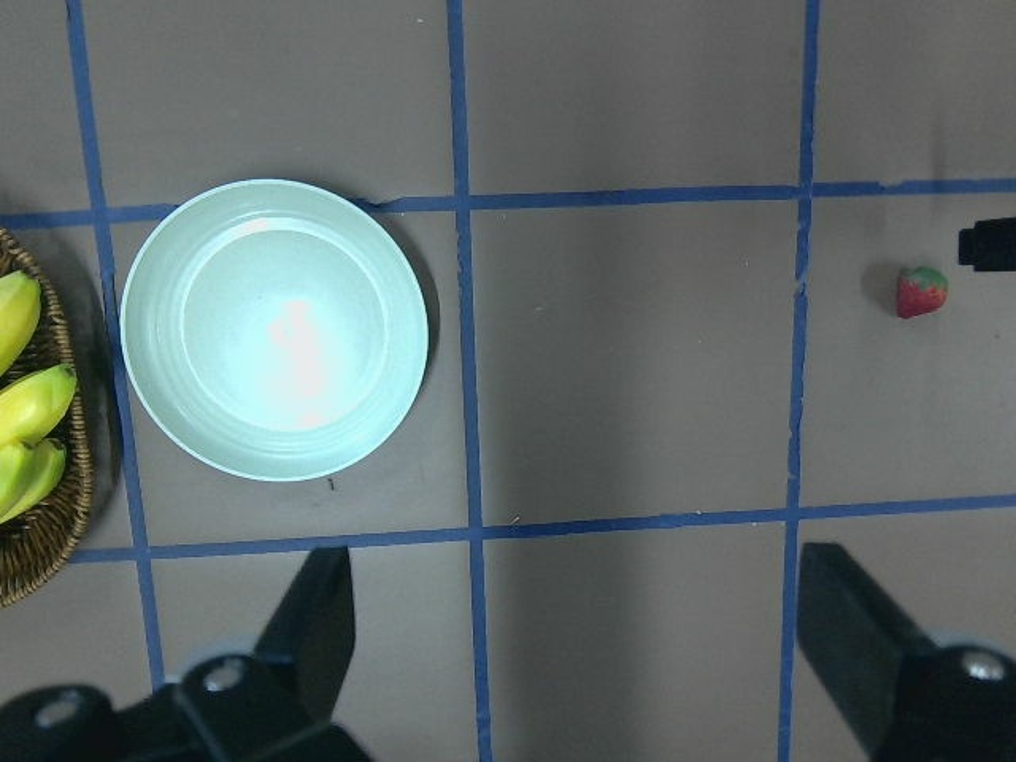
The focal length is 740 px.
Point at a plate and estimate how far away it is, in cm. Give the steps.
Location: (273, 316)
Edges: (121, 330), (426, 330)
Apparent size = 426 - 121 = 305 px
Real size ≈ 19.4 cm
Distance = focal length * real size / apparent size = 740 * 19.4 / 305 = 47.1 cm
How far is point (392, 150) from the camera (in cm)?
49.2
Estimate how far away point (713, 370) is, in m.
0.533
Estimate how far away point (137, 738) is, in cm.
9.5
